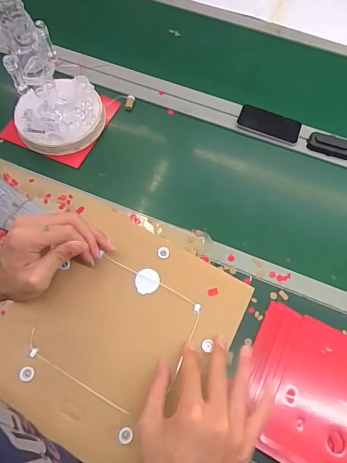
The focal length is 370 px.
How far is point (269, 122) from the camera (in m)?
0.92
